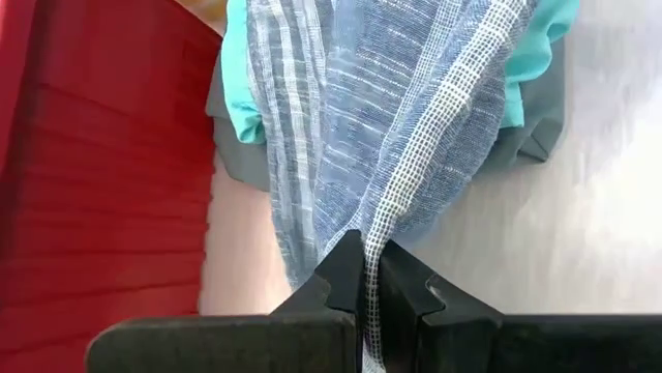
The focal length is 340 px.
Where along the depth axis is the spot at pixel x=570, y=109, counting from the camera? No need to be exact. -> About 22 centimeters.
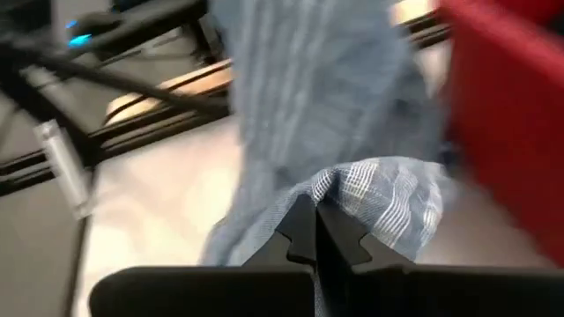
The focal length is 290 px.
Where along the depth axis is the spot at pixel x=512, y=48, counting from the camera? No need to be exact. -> About 22 centimeters.
